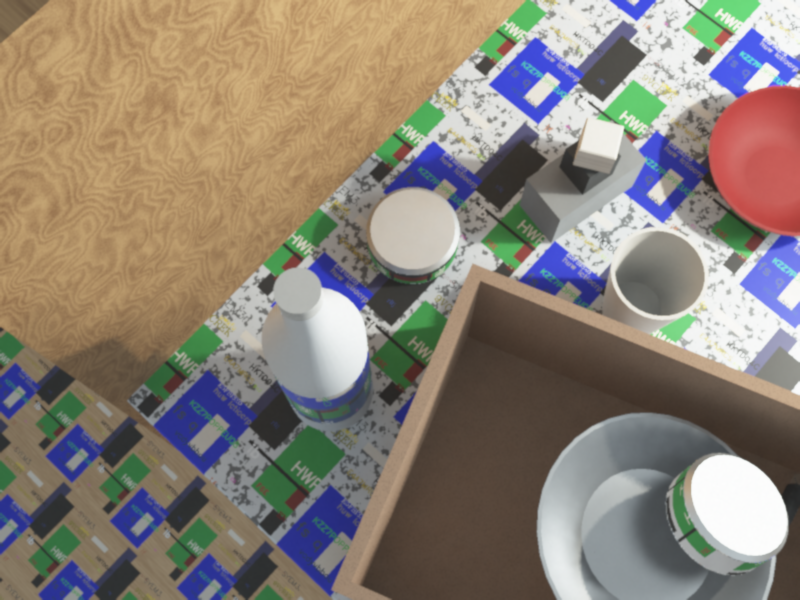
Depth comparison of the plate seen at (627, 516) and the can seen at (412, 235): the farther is the can.
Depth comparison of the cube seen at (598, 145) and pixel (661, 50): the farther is pixel (661, 50).
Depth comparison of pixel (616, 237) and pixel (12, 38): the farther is pixel (616, 237).
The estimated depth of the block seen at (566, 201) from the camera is 0.914m.
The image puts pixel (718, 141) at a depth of 0.970m.
